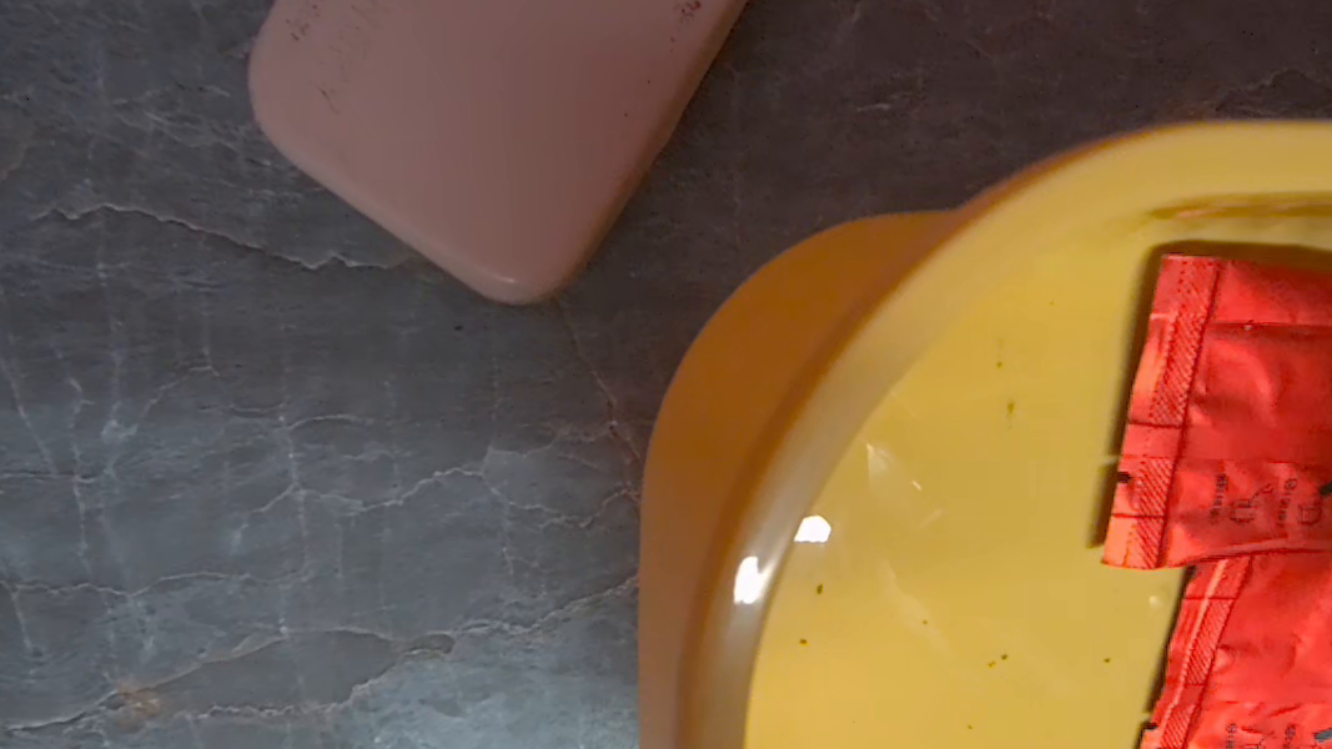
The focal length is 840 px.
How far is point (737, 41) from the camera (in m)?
0.185
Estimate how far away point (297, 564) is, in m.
0.186
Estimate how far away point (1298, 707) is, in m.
0.187
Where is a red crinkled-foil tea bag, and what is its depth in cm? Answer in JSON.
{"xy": [1321, 392], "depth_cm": 16.2}
